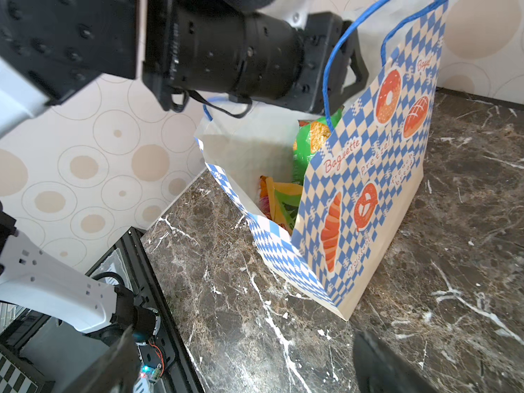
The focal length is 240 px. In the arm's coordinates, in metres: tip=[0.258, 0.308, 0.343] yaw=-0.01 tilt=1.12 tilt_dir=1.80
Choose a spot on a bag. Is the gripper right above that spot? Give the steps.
Bag: pixel (364, 171)
Where the gripper would land: (343, 372)
Error right in the picture ≈ 0.080 m
Error up in the picture ≈ 0.160 m
Picture right, in the arm's axes = (cos(yaw), sin(yaw)) = (cos(-0.01), sin(-0.01)) = (1.000, -0.010)
Picture up, in the arm's axes = (-sin(yaw), cos(yaw)) = (0.010, 1.000)
Move = error right * picture right + error up * picture up = 0.080 * (1.000, -0.010) + 0.160 * (0.010, 1.000) = (0.082, 0.159) m
Goal = tip + move = (0.258, 0.308) + (0.082, 0.159) = (0.340, 0.467) m
Distance to move = sqrt(0.082^2 + 0.159^2) = 0.179 m
Lined up (within 0.02 m)? 0.179 >= 0.02, so no
